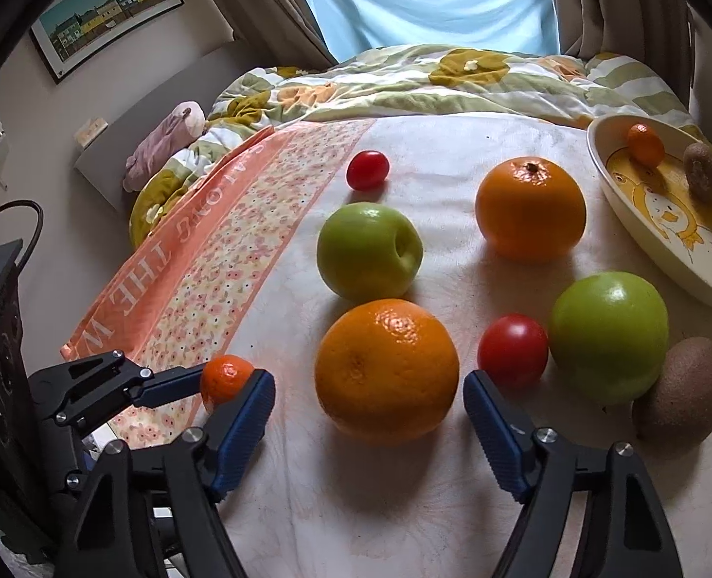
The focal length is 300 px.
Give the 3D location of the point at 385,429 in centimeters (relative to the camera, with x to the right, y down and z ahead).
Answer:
(1.0, 4.9, 9.6)

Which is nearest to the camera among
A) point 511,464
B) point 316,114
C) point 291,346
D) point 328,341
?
point 511,464

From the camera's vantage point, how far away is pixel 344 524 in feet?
0.340

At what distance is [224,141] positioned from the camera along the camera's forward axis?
85.1cm

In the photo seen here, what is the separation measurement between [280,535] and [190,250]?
268 millimetres

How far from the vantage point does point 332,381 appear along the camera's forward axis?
0.342ft

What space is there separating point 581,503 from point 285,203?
29.1 centimetres

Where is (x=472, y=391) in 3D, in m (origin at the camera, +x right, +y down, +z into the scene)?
(0.042, 0.037, 0.097)

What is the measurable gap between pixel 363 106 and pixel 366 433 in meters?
0.821

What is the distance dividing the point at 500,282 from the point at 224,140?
1.011 m

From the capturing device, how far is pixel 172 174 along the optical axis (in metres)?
0.810

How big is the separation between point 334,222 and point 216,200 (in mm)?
238

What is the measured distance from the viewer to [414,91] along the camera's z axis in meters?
0.675

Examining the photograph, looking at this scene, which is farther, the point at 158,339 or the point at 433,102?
the point at 433,102

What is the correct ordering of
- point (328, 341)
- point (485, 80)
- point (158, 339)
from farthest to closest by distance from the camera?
1. point (485, 80)
2. point (158, 339)
3. point (328, 341)

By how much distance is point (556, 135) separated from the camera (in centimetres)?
19.5

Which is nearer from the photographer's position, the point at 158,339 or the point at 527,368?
the point at 527,368

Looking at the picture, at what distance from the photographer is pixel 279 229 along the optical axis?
0.233 m

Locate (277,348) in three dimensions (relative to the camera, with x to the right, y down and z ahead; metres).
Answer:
(-0.046, 0.035, 0.171)

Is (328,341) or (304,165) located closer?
(328,341)

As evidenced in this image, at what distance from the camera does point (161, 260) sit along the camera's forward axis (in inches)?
9.93

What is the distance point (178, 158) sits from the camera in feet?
2.726

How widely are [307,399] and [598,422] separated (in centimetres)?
14.4
